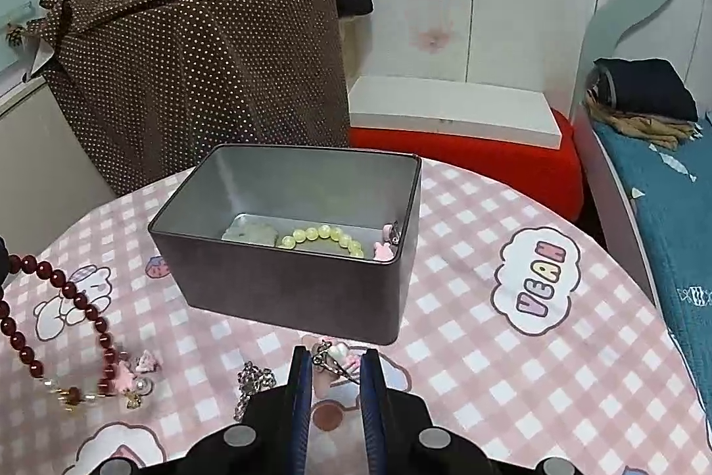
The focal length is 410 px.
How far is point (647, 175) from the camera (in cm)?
75.0
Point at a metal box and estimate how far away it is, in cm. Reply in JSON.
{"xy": [317, 289], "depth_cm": 20.5}
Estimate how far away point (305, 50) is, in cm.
78.4
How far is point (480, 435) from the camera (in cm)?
18.4
